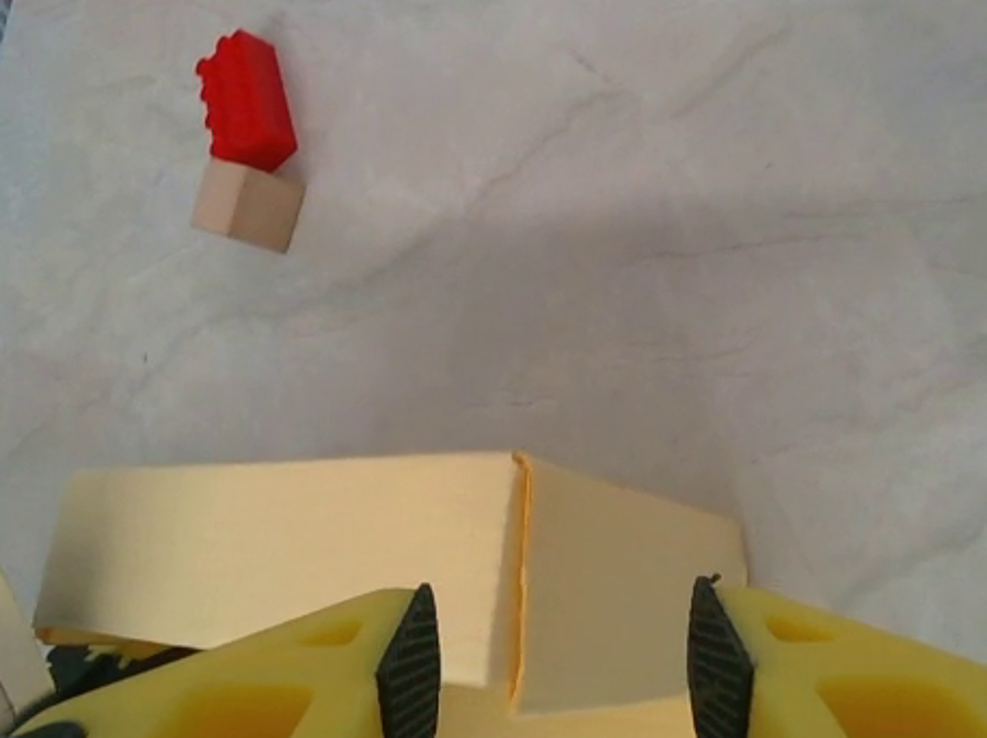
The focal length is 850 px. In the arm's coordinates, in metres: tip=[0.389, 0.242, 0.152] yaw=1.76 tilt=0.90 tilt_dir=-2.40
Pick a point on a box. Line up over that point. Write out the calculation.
Box: pixel (517, 568)
Where the gripper would land: (880, 583)
Offset right in the picture ≈ -0.036 m
Offset up in the picture ≈ 0.006 m
Picture right, in the arm's axes = (cos(yaw), sin(yaw)) = (cos(1.76), sin(1.76)) = (-0.188, 0.982)
Picture up, in the arm's axes = (-sin(yaw), cos(yaw)) = (-0.982, -0.188)
Move = offset right × picture right + offset up × picture up = -0.036 × (-0.188, 0.982) + 0.006 × (-0.982, -0.188) = (0.001, -0.036) m
Target = tip + move = (0.389, 0.242) + (0.001, -0.036) = (0.390, 0.206) m
Distance to move = √(0.001² + (-0.036)²) = 0.036 m
Lined up before moving (within 0.02 m)? 0.036 ≥ 0.02, so no
